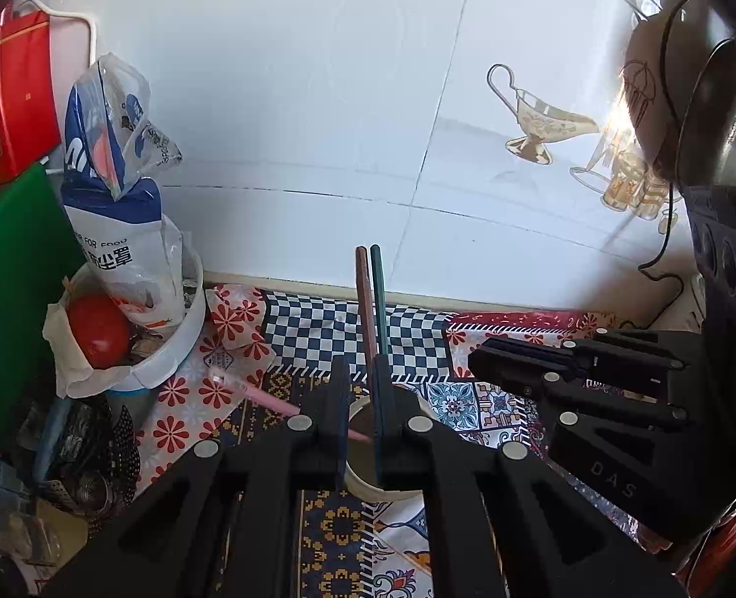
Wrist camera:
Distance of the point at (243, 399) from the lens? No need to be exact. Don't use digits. Thirty centimetres.
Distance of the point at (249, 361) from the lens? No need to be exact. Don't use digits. Thirty-three centimetres.
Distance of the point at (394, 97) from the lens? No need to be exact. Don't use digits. Twenty centimetres.
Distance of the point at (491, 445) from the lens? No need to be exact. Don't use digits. Thirty-one centimetres.
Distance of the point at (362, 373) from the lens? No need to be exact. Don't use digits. Thirty-five centimetres.
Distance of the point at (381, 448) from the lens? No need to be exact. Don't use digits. Seven centimetres.
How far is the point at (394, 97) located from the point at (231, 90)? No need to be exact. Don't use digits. Fourteen centimetres.
